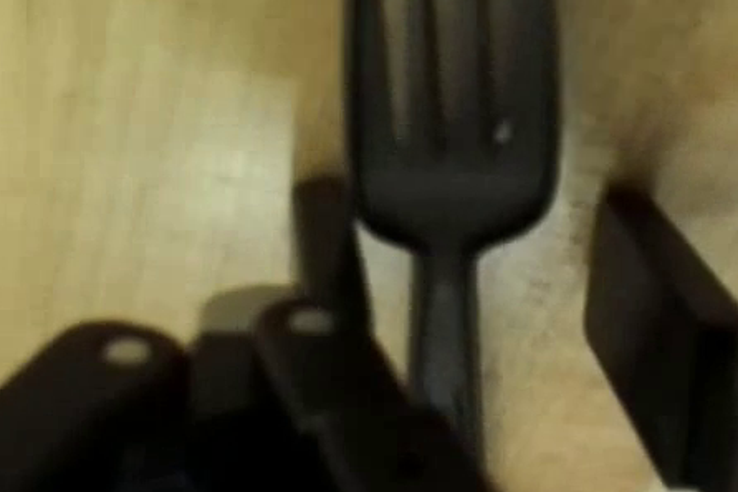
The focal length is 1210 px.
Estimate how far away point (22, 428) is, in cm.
10.5
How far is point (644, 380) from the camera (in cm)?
15.2
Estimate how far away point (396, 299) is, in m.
0.17
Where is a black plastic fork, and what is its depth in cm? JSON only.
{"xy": [457, 181], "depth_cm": 14.6}
